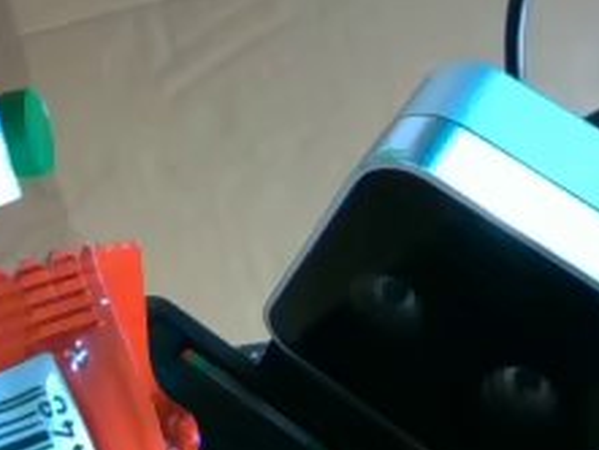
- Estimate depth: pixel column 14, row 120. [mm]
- 584 mm from the camera.
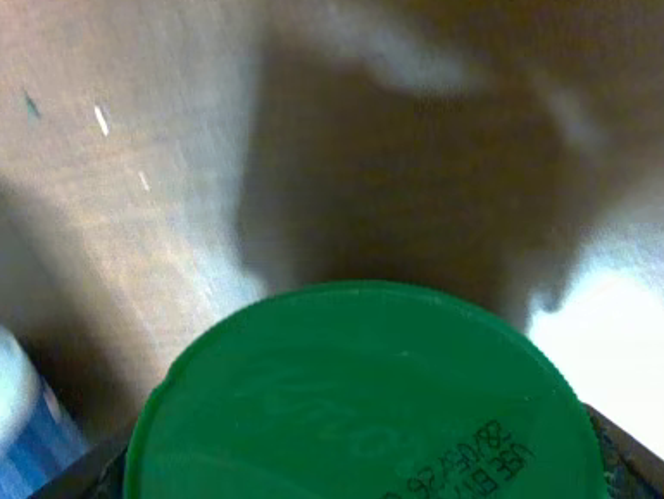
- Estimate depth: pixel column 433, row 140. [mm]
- 90 mm from the camera.
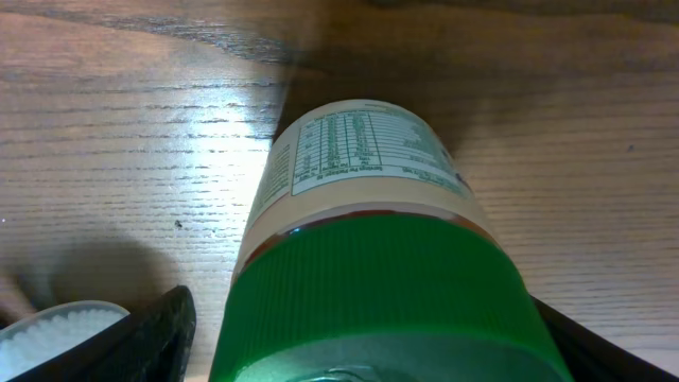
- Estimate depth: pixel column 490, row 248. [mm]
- 67 mm from the camera.
